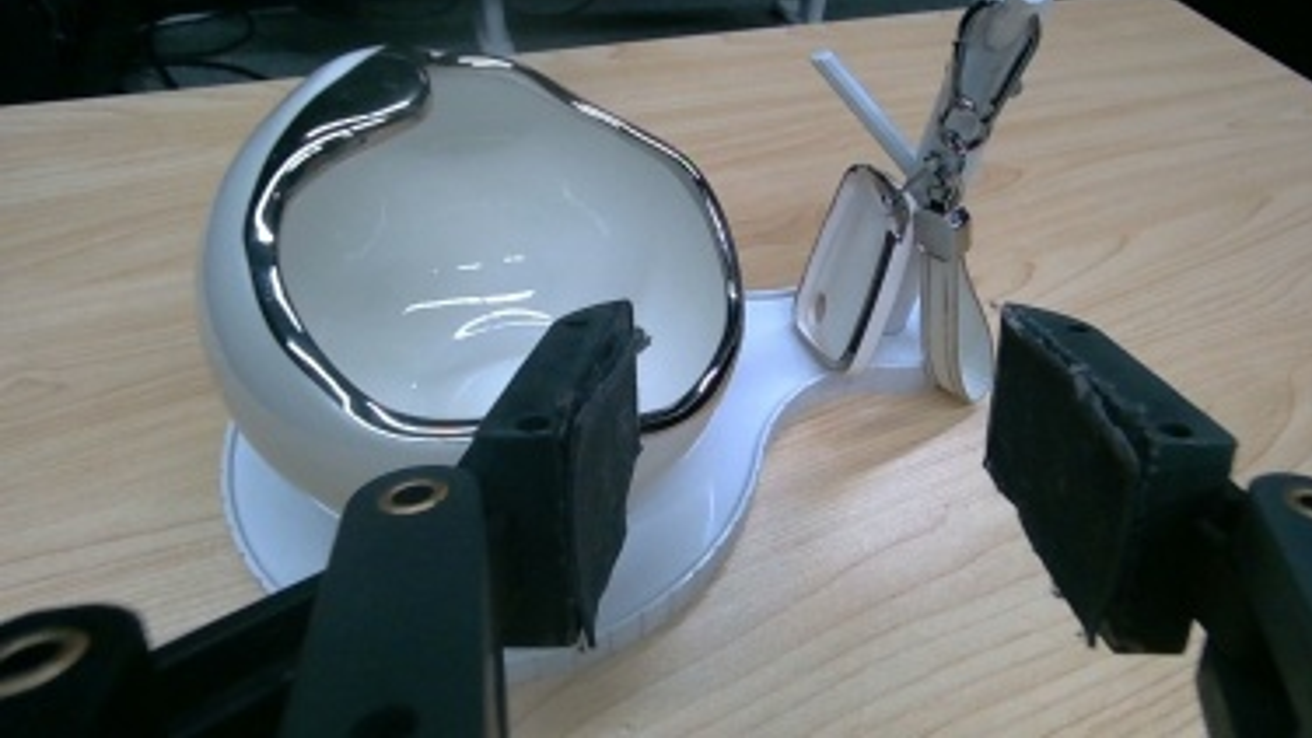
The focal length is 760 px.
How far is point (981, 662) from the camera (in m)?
0.226
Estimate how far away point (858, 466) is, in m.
0.267
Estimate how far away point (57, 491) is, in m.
0.225
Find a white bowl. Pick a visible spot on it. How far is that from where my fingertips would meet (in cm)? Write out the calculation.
Where the fingertips would meet: pixel (811, 362), depth ~ 11.2 cm
White bowl: pixel (449, 204), depth ~ 23.2 cm
Ahead = object depth - fingertip depth = 23.2 - 11.2 = 12.0 cm
Right of the fingertips ~ -10.0 cm
Down from the fingertips ~ -4.1 cm
Distance = sqrt(ahead**2 + right**2 + down**2) = sqrt(12.0**2 + (-10.0)**2 + (-4.1)**2) = 16.1 cm
